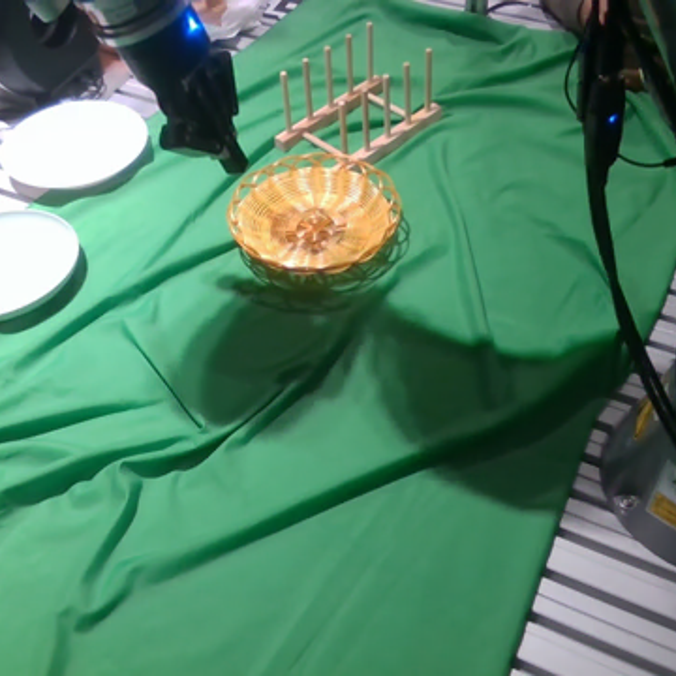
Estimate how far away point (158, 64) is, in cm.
71.8
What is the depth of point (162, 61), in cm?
71.6
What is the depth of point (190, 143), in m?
0.756
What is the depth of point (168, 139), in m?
0.751
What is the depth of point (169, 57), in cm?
71.5
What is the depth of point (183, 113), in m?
0.753
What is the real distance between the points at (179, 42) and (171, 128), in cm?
7.4
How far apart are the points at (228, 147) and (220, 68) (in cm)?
7.3
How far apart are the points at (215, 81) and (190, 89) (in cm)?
3.0
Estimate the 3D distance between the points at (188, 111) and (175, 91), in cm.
2.3
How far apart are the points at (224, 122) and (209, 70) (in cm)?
5.6
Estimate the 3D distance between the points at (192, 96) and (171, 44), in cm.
6.0
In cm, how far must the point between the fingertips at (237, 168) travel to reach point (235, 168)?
1.7
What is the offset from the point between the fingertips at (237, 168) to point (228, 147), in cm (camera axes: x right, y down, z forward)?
-0.5, -1.3, -3.4
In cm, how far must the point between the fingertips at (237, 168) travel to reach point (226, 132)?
4.0
